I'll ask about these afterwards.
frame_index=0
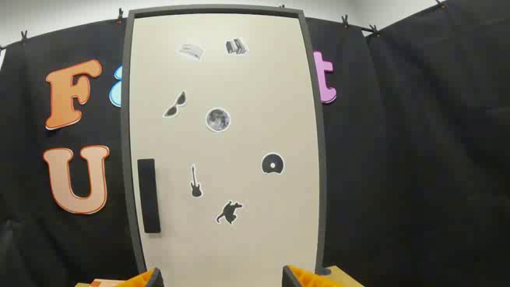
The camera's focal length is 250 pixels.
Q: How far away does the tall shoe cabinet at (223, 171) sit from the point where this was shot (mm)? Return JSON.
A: {"result_mm": 428}
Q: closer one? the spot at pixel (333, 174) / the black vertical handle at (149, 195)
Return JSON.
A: {"result": "black vertical handle at (149, 195)"}
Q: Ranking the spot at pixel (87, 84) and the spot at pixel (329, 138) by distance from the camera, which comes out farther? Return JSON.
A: {"result": "spot at pixel (329, 138)"}
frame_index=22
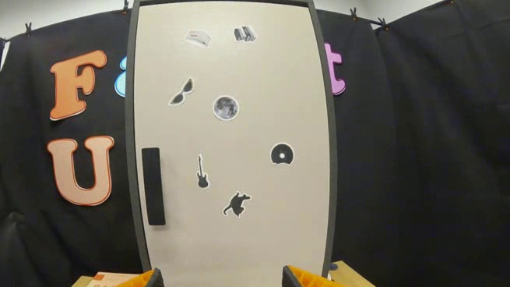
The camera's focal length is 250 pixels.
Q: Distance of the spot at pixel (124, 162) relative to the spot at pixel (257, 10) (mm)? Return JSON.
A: {"result_mm": 753}
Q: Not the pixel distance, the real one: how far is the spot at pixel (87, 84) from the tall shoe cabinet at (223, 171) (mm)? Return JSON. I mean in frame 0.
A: {"result_mm": 833}
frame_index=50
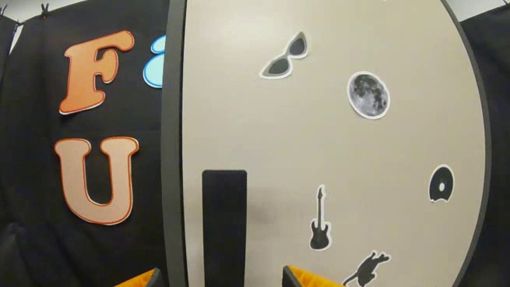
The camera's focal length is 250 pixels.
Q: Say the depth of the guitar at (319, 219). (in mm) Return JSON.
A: {"result_mm": 191}
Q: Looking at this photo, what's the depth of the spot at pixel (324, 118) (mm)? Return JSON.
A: {"result_mm": 197}
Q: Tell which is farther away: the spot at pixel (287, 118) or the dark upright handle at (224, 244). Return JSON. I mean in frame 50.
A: {"result": "spot at pixel (287, 118)"}
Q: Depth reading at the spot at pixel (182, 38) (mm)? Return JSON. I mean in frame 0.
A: {"result_mm": 431}
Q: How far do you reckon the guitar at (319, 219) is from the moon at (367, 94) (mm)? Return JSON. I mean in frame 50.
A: {"result_mm": 126}
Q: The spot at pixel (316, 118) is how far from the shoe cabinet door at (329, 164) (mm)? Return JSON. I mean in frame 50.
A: {"result_mm": 42}
